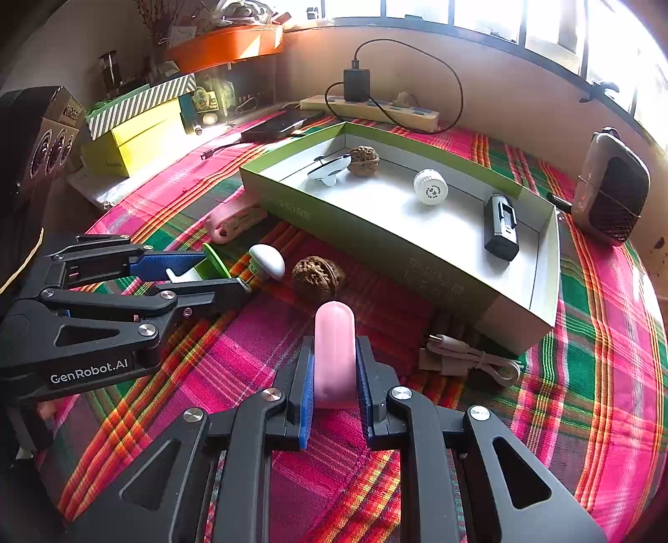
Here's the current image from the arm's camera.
Input: Which is at a greater distance from the camera, the shallow green cardboard box seen at (x=417, y=272) or the pink translucent rounded cap seen at (x=335, y=355)? Format: JSON
Output: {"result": "shallow green cardboard box"}
Input: Which of the spot at (x=325, y=78) and the spot at (x=356, y=451) is at the greater distance from the camera? Format: JSON
Output: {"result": "spot at (x=325, y=78)"}
Input: depth of the spot at (x=269, y=435)
(in cm) Format: JSON
Output: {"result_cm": 6.5}
